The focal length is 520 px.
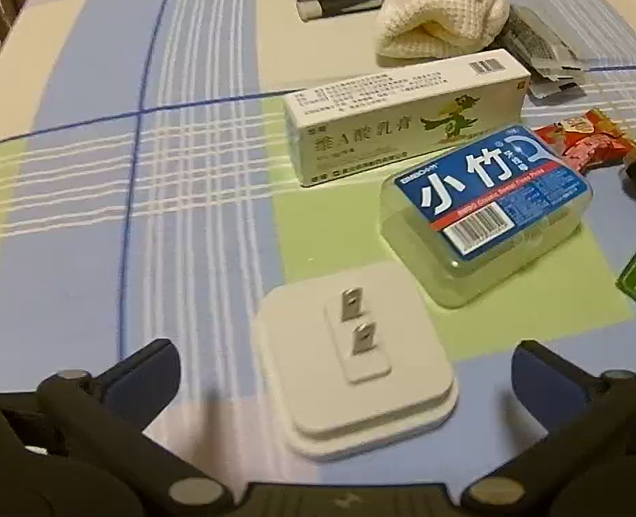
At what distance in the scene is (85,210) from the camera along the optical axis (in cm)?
24.7

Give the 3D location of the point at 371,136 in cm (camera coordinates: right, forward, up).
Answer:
(2.5, 23.7, 5.7)

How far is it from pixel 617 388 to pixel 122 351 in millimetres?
184

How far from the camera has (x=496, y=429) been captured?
181mm

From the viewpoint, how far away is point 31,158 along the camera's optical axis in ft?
0.883

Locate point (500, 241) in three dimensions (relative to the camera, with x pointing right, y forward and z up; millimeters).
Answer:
(71, 191, 6)

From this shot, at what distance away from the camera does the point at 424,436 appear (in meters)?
0.182

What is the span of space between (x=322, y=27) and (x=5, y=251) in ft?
0.797

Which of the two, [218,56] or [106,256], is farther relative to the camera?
[218,56]

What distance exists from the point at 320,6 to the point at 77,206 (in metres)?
0.208

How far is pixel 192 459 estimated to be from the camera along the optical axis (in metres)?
0.180

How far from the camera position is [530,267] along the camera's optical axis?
219 millimetres

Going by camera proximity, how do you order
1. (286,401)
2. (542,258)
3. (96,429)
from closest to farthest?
(96,429)
(286,401)
(542,258)

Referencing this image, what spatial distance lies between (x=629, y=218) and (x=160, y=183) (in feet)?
0.802

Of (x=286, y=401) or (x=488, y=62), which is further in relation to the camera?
(x=488, y=62)

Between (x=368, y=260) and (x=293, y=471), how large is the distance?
0.097 m

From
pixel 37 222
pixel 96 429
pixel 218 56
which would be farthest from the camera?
pixel 218 56

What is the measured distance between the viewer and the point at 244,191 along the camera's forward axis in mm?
250

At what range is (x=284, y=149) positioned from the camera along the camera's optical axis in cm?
26.4

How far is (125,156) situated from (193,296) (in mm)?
100

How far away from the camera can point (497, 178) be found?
207 mm

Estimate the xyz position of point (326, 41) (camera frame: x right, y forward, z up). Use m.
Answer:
(0.005, 0.314, 0.141)

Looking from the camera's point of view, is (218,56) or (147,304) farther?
(218,56)
